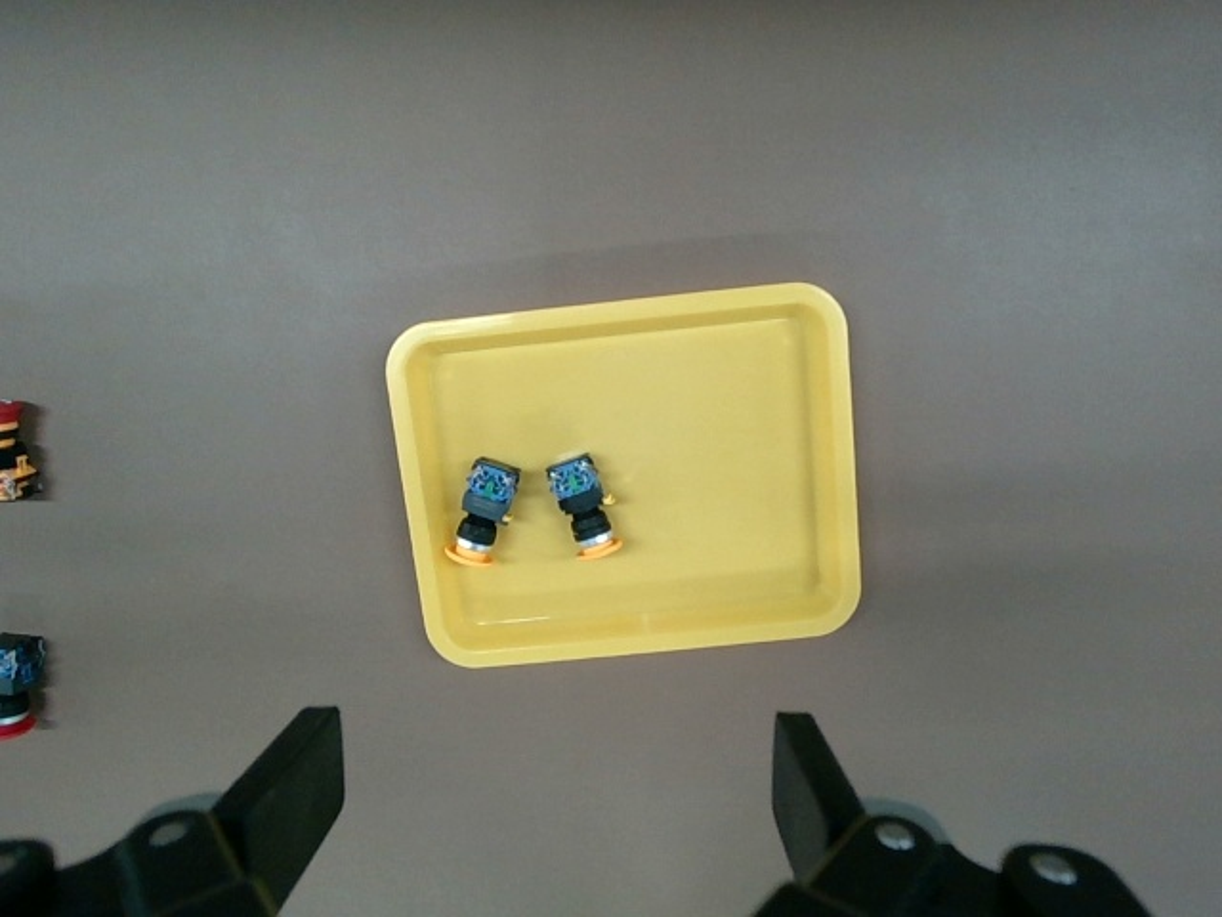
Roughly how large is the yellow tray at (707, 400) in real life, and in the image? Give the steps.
Actual span ≈ 33.3 cm
Edge pixels: (405, 499), (852, 454)
Apparent span = √((852 − 405)² + (499 − 454)²) = 449 px
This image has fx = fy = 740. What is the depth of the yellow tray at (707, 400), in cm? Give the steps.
Depth = focal length × actual span ÷ apparent span = 740 × 33.3 ÷ 449 = 54.9 cm
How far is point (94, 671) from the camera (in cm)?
60.9
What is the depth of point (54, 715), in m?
0.616
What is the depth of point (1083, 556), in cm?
57.2
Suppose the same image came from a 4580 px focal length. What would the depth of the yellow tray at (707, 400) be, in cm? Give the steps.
Depth = focal length × actual span ÷ apparent span = 4580 × 33.3 ÷ 449 = 339.7 cm
